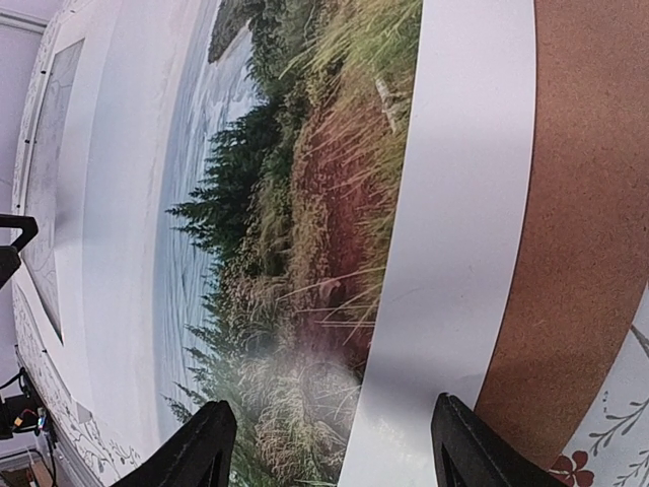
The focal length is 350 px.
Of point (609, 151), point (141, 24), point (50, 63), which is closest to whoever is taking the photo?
point (609, 151)

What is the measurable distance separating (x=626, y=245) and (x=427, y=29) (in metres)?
0.09

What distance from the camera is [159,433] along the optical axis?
180 mm

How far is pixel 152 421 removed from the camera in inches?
7.22

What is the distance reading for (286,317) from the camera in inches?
4.83

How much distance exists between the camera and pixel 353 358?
0.358 ft

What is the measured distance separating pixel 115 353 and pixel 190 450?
18.5 cm

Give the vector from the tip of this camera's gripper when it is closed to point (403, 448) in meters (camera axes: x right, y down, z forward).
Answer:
(0.024, 0.017, 0.007)

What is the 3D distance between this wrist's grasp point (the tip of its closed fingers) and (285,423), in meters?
0.04

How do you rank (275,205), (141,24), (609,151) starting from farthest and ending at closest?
(141,24) > (275,205) > (609,151)

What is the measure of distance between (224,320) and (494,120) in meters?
0.13

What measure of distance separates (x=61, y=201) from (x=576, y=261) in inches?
14.60

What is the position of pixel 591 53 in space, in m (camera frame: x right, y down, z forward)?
(0.076, -0.054, 0.069)

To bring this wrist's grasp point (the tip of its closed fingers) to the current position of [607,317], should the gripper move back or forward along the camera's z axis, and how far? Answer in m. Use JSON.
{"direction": "back", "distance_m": 0.023}

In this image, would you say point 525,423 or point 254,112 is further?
point 254,112

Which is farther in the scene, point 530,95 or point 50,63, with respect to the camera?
point 50,63

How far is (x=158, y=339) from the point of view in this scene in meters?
0.17

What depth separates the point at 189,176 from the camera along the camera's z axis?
5.99 inches

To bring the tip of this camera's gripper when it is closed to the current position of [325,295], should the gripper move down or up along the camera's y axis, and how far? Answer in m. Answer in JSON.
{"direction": "up", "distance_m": 0.034}

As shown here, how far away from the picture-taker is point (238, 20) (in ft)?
0.45

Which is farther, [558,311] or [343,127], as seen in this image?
[343,127]

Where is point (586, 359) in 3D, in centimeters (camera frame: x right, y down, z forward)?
(7.1, 3.2, 7.3)

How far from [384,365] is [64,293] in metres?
0.31

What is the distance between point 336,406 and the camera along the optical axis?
0.370 ft

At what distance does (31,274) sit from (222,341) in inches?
16.43

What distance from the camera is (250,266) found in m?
0.13

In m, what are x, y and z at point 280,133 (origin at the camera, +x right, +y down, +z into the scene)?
(-0.017, -0.040, 0.123)
